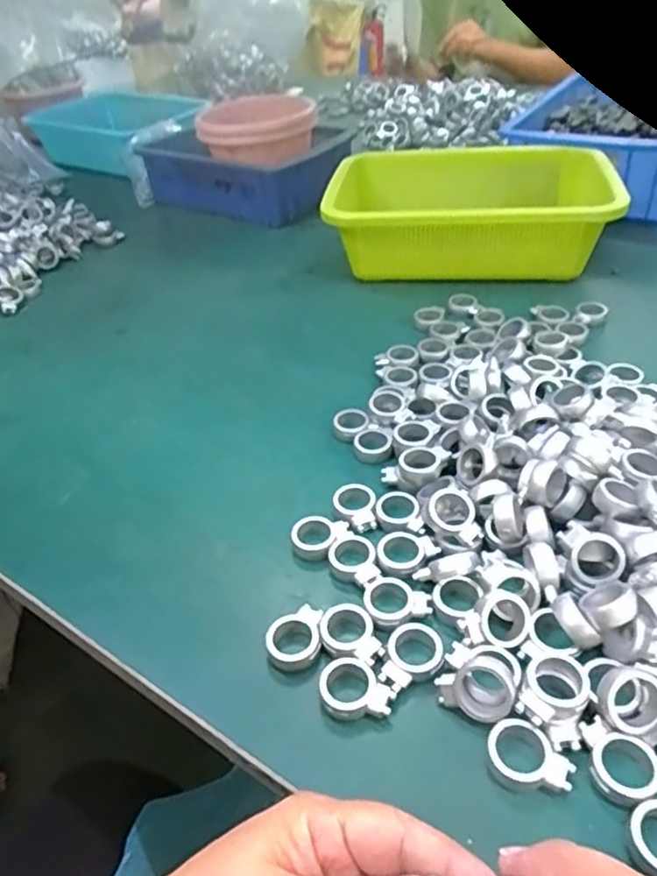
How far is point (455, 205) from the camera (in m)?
0.565
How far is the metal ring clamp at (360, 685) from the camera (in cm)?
28.4
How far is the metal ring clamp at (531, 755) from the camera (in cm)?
25.5
